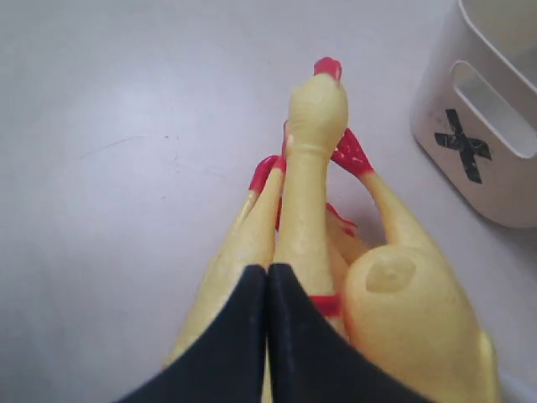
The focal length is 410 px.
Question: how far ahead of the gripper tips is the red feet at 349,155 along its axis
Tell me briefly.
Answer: 20.0 centimetres or so.

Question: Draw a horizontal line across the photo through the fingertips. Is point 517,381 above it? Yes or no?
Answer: No.

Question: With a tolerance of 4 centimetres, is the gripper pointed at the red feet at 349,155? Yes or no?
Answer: no

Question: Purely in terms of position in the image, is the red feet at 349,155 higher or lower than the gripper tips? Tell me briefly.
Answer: The red feet at 349,155 is higher in the image.

